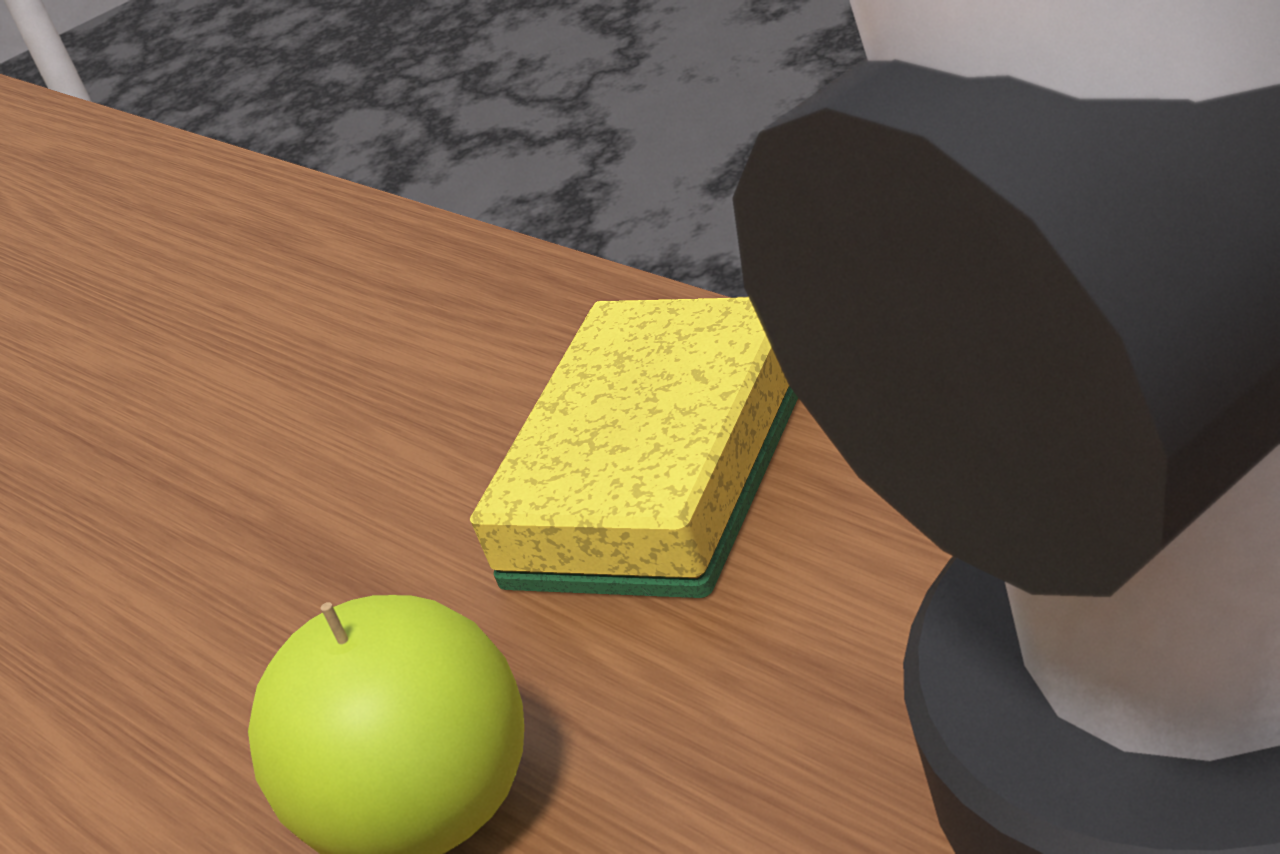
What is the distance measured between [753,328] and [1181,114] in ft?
0.83

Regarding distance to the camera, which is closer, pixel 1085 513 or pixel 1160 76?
pixel 1160 76

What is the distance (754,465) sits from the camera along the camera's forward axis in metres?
0.54

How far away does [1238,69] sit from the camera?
308 mm

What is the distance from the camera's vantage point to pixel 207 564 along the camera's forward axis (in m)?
0.58

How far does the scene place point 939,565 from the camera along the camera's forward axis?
1.639ft

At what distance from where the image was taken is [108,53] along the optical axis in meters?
3.30

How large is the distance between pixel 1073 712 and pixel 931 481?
6.9cm

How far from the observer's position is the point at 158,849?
497mm

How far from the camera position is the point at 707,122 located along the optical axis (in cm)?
258.5

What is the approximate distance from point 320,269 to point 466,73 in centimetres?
223.3

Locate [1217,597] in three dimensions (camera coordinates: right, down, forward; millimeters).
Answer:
(100, 29, 362)

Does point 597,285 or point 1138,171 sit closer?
point 1138,171

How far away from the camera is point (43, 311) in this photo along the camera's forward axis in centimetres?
72.8

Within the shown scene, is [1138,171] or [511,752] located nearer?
[1138,171]

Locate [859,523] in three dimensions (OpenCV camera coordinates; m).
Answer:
(0.055, 0.024, 0.520)

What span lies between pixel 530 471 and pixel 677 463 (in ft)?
0.13
